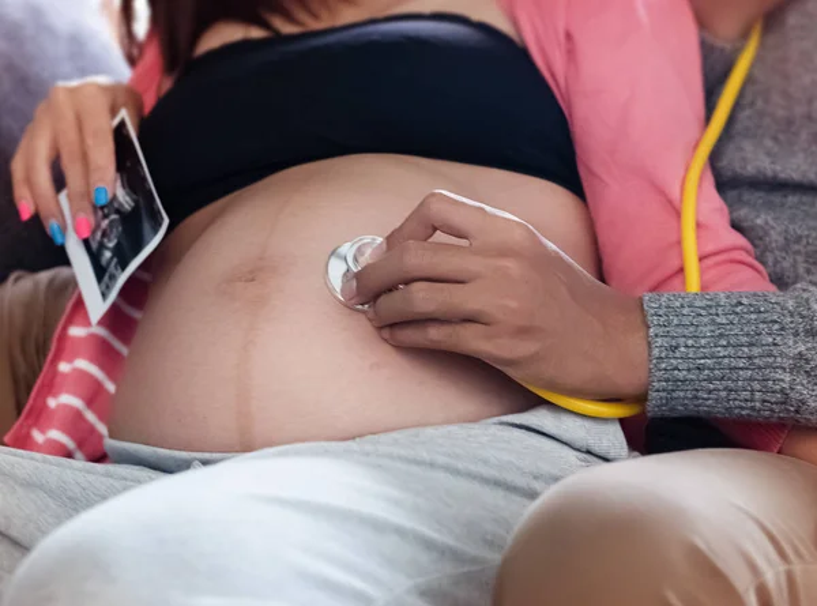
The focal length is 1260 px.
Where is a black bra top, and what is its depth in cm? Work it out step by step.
Location: (353, 105)
Endpoints: (140, 130), (549, 93)
Apparent size = √((549 − 140)² + (130 − 93)²) = 411 px
Real size ≈ 28.6 cm
Depth = focal length × real size / apparent size = 1260 × 28.6 / 411 = 87.7 cm
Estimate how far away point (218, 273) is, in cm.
82.7
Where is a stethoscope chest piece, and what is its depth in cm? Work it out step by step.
Location: (349, 266)
Endpoints: (335, 297), (361, 236)
Apparent size = √((361 − 335)² + (297 − 236)²) = 66 px
Real size ≈ 4.2 cm
Depth = focal length × real size / apparent size = 1260 × 4.2 / 66 = 80.2 cm
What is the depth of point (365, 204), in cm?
83.2
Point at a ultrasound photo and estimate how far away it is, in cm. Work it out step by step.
Location: (117, 226)
Endpoints: (93, 322), (125, 115)
Apparent size = √((125 − 93)² + (322 − 115)²) = 209 px
Real size ≈ 14.6 cm
Depth = focal length × real size / apparent size = 1260 × 14.6 / 209 = 88.0 cm
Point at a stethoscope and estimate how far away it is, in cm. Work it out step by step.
Location: (701, 154)
Endpoints: (358, 309), (759, 44)
Apparent size = √((759 − 358)² + (309 − 44)²) = 481 px
Real size ≈ 31.2 cm
Depth = focal length × real size / apparent size = 1260 × 31.2 / 481 = 81.7 cm
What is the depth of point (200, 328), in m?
0.806
